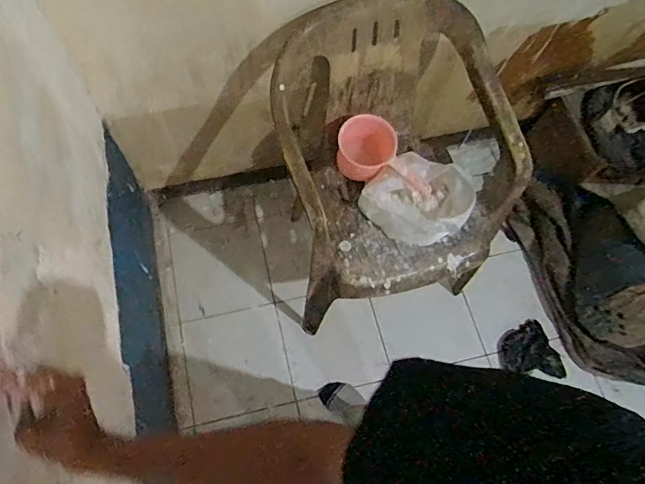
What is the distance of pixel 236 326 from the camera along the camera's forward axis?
159.3 cm

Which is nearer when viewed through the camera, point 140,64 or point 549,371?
point 140,64

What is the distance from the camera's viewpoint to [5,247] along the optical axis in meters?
0.574

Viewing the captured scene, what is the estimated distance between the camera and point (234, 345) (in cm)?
158.6

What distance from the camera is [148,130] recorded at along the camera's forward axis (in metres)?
1.303

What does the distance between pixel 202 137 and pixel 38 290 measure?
2.871ft

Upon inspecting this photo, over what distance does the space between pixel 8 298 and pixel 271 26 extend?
814 millimetres

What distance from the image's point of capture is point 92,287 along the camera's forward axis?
86.4 centimetres

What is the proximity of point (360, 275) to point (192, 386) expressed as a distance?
0.690 m

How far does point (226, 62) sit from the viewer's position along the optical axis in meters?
1.150

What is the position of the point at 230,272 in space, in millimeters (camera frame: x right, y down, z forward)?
(-310, 100, 1598)

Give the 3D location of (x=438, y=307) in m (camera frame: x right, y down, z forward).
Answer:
(0.395, 0.222, 1.702)

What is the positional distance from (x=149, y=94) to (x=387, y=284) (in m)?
0.769

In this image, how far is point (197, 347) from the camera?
156.7 cm

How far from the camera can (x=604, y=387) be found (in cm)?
172.3

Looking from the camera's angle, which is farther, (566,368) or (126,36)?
(566,368)

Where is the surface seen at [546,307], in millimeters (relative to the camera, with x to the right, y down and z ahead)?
(764, 223, 1717)

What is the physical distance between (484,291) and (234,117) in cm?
100.1

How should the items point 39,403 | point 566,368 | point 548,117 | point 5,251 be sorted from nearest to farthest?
point 39,403, point 5,251, point 566,368, point 548,117

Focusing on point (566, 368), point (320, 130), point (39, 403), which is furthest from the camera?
point (566, 368)

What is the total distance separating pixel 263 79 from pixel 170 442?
3.445 feet

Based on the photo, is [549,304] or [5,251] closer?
[5,251]

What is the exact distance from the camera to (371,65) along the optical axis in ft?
3.907
